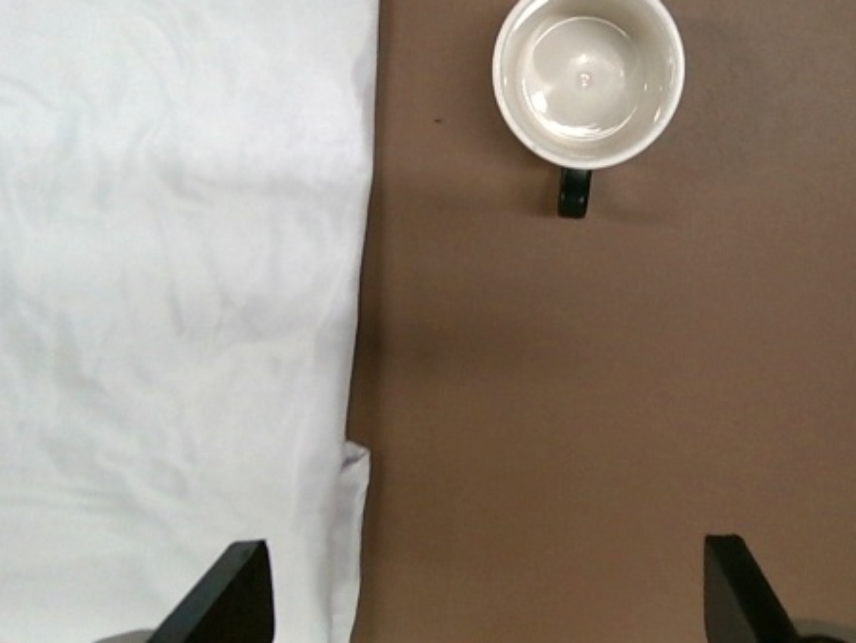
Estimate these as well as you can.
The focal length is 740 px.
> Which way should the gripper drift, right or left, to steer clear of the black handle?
left
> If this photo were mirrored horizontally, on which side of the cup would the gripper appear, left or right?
right
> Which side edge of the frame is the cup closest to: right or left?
right
